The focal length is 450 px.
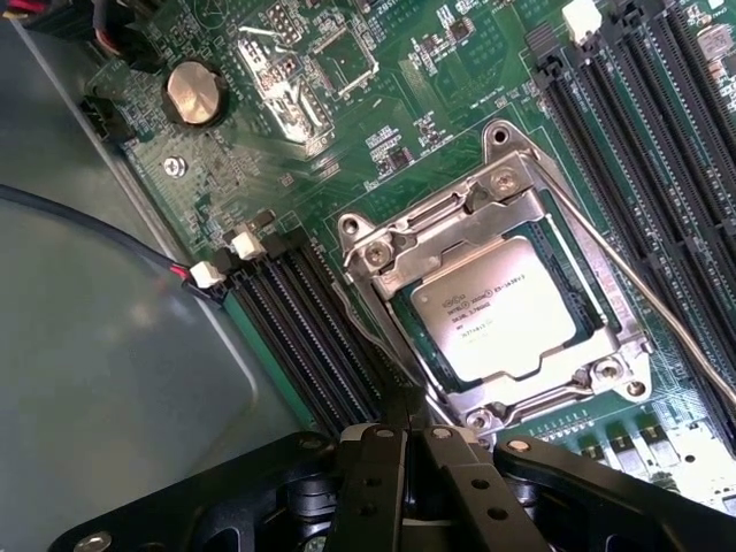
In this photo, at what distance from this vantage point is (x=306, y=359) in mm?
174

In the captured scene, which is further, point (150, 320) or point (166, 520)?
point (150, 320)

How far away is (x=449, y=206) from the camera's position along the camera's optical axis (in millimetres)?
143

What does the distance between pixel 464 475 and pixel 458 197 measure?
0.277 ft

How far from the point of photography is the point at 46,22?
13.3cm

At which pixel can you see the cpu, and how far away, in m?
[498,311], 0.147 m

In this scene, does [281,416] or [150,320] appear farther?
[281,416]

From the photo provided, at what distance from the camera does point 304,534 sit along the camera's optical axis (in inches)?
3.95

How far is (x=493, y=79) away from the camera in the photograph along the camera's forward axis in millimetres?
136

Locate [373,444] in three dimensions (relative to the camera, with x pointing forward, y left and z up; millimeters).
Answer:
(102, -1, -37)

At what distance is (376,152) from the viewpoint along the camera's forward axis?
0.492 feet

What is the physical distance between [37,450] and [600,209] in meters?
0.16

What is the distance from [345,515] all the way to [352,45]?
132 millimetres

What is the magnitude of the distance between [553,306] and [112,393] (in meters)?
0.13

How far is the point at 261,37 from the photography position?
0.15 meters

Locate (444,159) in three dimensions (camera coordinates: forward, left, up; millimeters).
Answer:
(146, -25, 39)

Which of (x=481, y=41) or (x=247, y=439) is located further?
(x=247, y=439)

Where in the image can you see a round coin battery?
(192, 93)

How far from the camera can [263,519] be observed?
0.09 metres
